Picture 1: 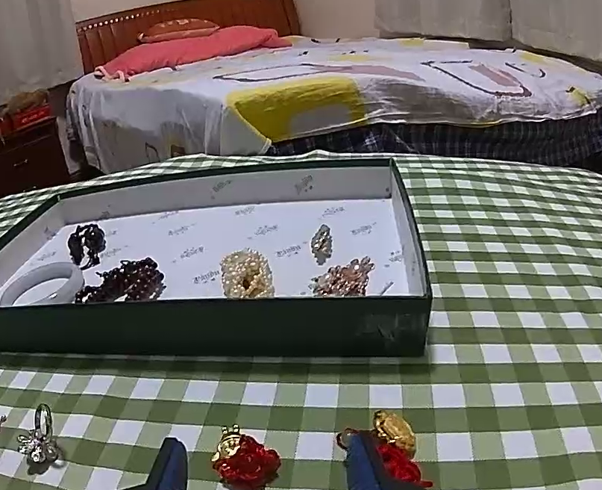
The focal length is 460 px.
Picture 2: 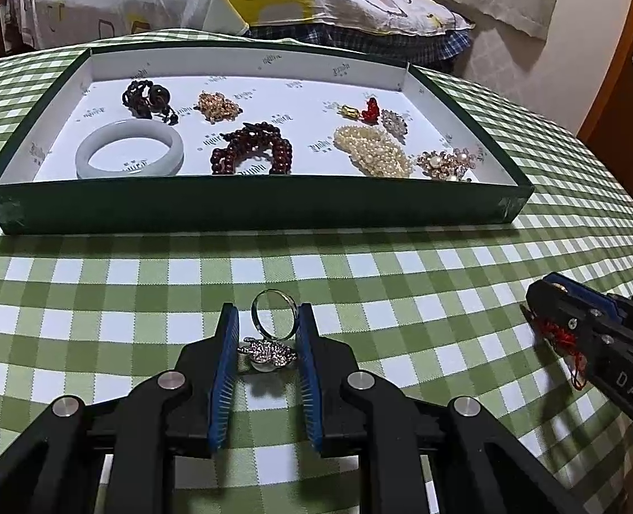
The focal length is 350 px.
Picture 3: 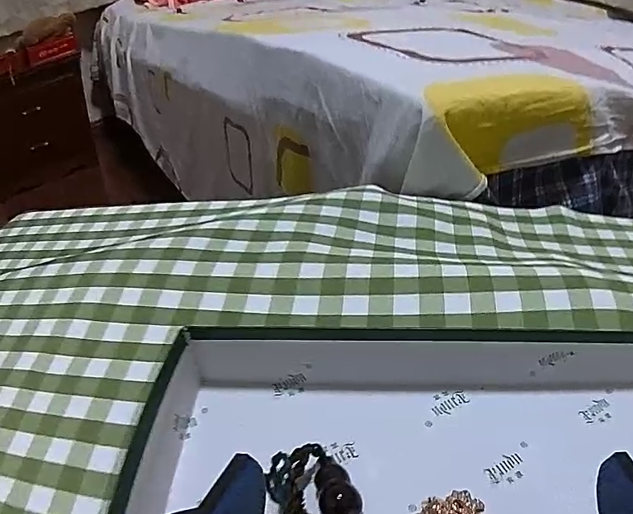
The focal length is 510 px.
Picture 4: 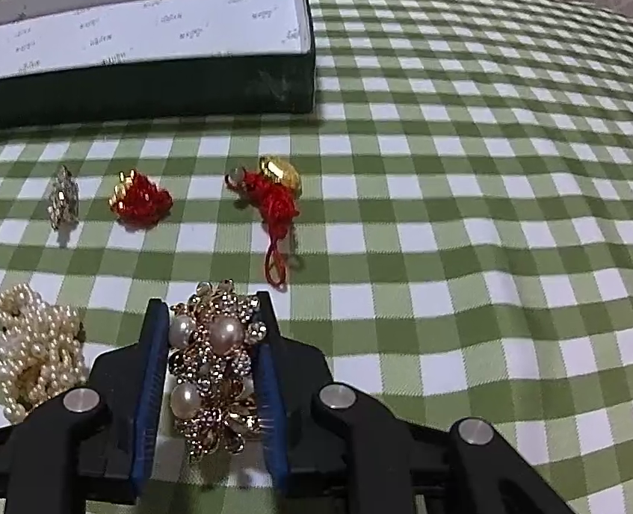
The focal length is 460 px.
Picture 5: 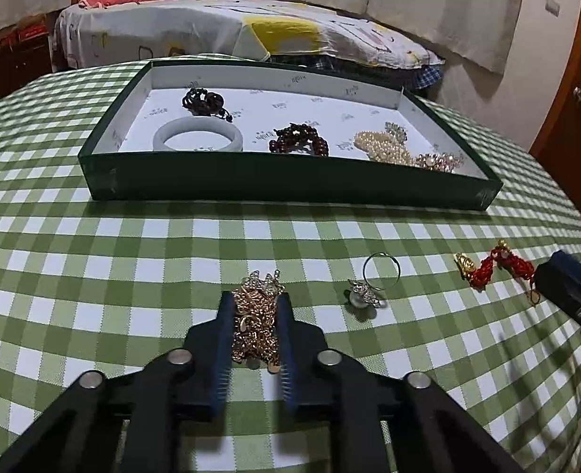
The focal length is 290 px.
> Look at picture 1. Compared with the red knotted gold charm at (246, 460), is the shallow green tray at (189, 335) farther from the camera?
yep
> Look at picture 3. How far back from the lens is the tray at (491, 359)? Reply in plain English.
It's roughly 21.9 cm from the lens.
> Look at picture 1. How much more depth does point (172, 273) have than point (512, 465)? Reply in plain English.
It's 15.7 cm farther away.
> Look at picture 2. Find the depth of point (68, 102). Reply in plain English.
The camera is 19.8 cm from point (68, 102).
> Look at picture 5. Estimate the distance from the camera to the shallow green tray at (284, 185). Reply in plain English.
The depth is 17.3 cm.
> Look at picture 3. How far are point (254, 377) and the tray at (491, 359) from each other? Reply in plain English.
11.3 cm
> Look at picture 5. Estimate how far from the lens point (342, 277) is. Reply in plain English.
Roughly 15.2 cm from the viewpoint.
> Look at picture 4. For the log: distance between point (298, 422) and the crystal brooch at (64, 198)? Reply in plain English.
About 15.2 cm.
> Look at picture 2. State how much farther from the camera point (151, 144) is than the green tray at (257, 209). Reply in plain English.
Point (151, 144) is farther by 3.8 cm.
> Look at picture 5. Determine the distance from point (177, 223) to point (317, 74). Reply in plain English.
It's about 26.6 cm.
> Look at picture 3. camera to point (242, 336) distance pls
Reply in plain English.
23.1 cm.
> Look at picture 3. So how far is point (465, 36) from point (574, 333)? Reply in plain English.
Best guess: 60.3 cm.
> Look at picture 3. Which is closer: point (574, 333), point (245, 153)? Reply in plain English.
Point (574, 333) is closer.
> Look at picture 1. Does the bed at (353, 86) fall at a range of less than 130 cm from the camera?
yep
